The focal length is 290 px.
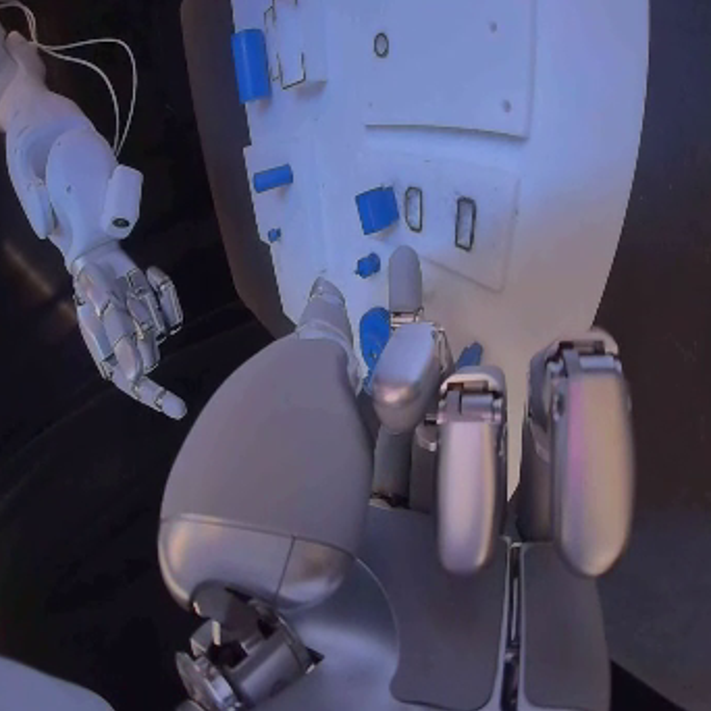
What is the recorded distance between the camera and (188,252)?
82.6cm

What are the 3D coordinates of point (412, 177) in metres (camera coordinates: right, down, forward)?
(0.036, -0.090, 0.163)

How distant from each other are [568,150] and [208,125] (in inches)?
21.68

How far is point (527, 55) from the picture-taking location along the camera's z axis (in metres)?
0.08

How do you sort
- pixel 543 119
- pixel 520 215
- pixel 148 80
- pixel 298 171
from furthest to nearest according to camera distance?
pixel 148 80, pixel 298 171, pixel 520 215, pixel 543 119

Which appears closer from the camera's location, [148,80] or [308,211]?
[308,211]

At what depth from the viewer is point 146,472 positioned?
0.57 meters

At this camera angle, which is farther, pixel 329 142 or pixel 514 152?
pixel 329 142

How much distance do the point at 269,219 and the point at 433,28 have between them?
264mm

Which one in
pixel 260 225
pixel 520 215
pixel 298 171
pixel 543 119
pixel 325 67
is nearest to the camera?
pixel 543 119

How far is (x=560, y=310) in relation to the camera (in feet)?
0.42

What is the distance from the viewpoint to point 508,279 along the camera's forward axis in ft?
0.48

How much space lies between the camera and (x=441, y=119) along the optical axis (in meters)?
0.13

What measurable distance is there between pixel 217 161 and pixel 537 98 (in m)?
0.52

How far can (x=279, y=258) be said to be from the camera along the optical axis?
1.151 ft

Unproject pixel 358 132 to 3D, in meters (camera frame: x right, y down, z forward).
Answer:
(0.002, -0.127, 0.178)

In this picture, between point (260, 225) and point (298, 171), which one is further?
point (260, 225)

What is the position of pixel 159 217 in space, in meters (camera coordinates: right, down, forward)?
(-0.643, -0.353, 0.753)

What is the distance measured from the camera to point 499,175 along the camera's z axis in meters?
0.12

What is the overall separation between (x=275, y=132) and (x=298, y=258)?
0.12 m

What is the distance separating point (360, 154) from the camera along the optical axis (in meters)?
0.19

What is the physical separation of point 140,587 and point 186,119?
976 mm

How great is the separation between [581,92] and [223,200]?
1.821ft
